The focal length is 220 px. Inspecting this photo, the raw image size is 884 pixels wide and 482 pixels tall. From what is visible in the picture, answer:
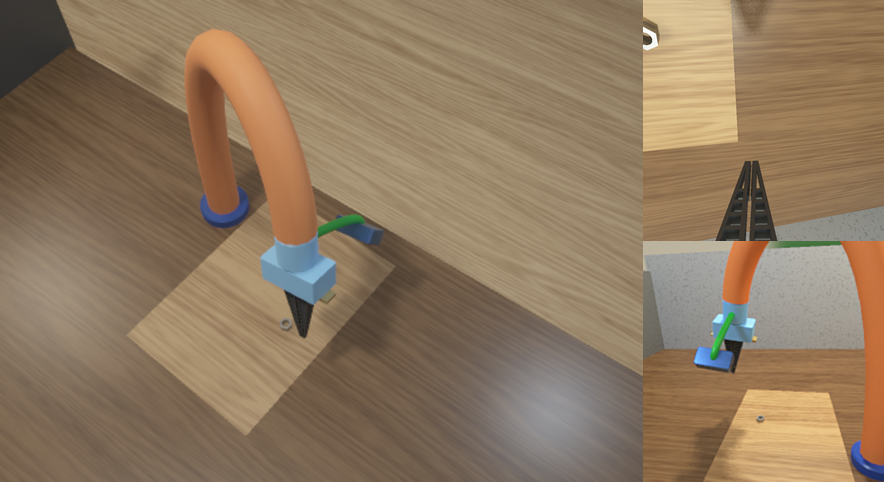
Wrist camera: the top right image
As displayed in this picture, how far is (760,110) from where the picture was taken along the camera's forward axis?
0.30m

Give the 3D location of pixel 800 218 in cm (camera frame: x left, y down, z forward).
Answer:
(-12.5, 32.8, 73.9)

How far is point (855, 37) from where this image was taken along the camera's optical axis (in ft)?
0.77

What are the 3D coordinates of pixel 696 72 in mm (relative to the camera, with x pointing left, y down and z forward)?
(71, -52, 237)

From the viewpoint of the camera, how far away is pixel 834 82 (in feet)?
0.93

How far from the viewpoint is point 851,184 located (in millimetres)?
580

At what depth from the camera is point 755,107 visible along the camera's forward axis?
0.29 metres

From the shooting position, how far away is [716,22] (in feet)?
0.65

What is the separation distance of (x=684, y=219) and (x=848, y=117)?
47.1 centimetres

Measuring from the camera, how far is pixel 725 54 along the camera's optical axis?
0.739 feet

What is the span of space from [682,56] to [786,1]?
113 millimetres

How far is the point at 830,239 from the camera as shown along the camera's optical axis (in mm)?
739

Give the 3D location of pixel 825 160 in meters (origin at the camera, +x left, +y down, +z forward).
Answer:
(-0.128, 0.083, 0.448)

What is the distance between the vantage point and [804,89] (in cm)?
28.3
